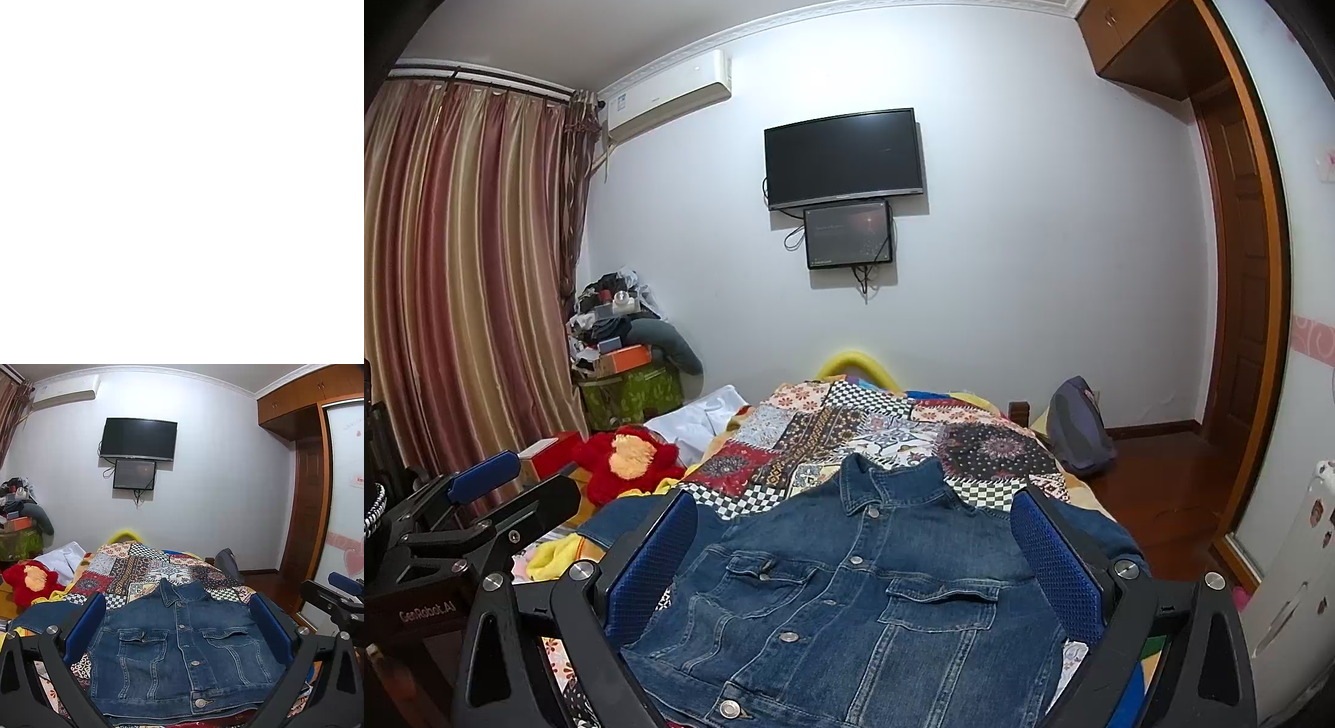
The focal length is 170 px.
Operator: Work out how far the bed at (148, 566) is from the camera's viewpoint. Answer in cm.
Robot: ~90.3 cm.
Operator: What's the extra depth of the wall-mounted television at (138, 439) beyond the patchwork quilt at (132, 562), in cm?
Robot: ~54.0 cm.
Operator: What's the length of the vector from the wall-mounted television at (138, 439) to the patchwork quilt at (132, 562), in cm?
Robot: ~127.2 cm.
Operator: i need the depth for the denim jacket at (180, 647)
Answer in cm.
Robot: ~36.7 cm.
Operator: How much farther from the camera is the spot at (265, 466) than the spot at (159, 637), in cm?
Robot: ~147.6 cm.
Operator: What's the 3D distance the bed at (148, 566) to the spot at (212, 677), in cm?
Robot: ~71.9 cm.
